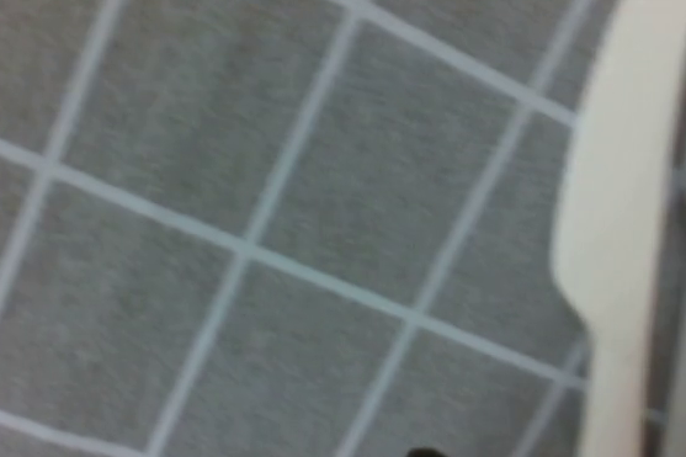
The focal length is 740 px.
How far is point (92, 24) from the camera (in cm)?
12.7
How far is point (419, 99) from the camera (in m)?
0.141
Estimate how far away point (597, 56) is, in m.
0.145
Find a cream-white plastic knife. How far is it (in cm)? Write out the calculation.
Position in the image: (612, 303)
Endpoints: (555, 282), (657, 292)
Size in the image = sqrt((657 - 555)^2 + (292 - 282)^2) = 102 px
True size: about 2.3 cm
Distance = focal length * true size / size in the image = 740 * 2.3 / 102 = 16.7 cm
